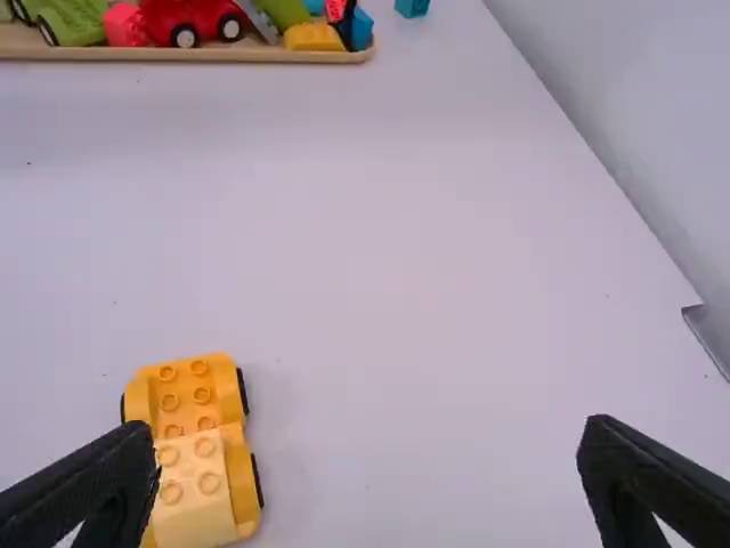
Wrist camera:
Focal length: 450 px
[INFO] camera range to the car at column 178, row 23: 41.1 centimeters
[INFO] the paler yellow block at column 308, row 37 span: 5.4 centimeters
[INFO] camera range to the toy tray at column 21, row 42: 39.3 centimeters
